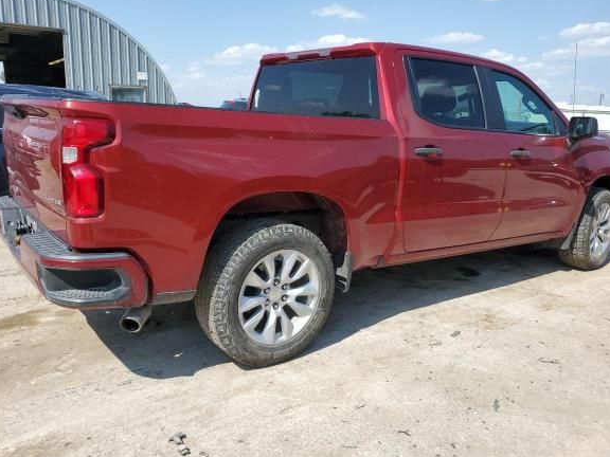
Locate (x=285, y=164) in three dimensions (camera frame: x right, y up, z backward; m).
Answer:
(-0.11, 0.35, -2.96)

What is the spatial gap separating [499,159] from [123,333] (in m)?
2.99

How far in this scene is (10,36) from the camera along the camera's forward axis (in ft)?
64.7

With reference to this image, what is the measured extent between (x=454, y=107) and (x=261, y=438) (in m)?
2.70

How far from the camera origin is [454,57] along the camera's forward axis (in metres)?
4.04

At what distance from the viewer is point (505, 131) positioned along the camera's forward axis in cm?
422

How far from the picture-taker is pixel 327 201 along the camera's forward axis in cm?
331

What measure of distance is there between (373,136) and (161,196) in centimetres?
140

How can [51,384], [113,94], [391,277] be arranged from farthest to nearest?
[113,94], [391,277], [51,384]

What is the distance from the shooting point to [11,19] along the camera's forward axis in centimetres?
1470

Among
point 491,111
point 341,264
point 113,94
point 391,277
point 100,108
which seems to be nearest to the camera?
point 100,108

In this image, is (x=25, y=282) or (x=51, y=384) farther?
(x=25, y=282)

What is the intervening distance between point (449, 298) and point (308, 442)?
2.36 metres

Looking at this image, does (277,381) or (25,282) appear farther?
(25,282)

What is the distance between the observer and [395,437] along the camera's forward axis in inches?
97.9

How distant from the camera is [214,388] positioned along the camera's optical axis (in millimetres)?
2913

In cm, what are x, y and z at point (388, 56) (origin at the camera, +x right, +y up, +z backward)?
(56, 115, -360)

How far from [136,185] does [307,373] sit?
142 cm

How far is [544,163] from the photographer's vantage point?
4509 mm

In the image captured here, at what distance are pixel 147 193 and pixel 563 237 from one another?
4.16m

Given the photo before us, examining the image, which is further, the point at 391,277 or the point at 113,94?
the point at 113,94

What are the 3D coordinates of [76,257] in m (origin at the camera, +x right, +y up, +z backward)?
(-1.04, -0.13, -2.50)

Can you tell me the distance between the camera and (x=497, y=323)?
3.93 m
